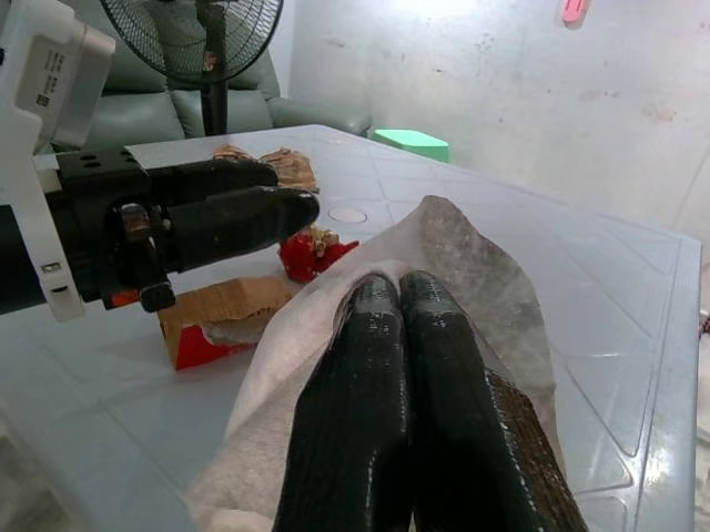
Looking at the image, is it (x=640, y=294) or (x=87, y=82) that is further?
(x=640, y=294)

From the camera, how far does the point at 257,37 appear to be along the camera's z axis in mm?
882

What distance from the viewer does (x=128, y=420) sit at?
249mm

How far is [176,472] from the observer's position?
22.6 cm

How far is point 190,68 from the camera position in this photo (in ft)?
3.302

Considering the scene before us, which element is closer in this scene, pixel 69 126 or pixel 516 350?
pixel 516 350

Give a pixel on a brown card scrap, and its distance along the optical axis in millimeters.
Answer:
(215, 314), 300 millimeters

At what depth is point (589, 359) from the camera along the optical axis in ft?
1.197

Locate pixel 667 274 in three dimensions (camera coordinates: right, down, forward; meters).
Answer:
(0.385, 0.017, 0.551)

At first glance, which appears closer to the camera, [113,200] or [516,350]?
[516,350]

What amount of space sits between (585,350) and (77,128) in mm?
383

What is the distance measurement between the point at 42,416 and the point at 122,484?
0.068 meters

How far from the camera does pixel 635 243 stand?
0.631 metres

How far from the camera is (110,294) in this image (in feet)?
0.592

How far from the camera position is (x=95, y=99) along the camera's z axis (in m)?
0.170

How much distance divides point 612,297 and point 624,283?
5.4 centimetres

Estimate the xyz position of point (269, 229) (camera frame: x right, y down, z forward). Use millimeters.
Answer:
(-38, -14, 200)

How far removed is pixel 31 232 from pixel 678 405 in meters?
0.410
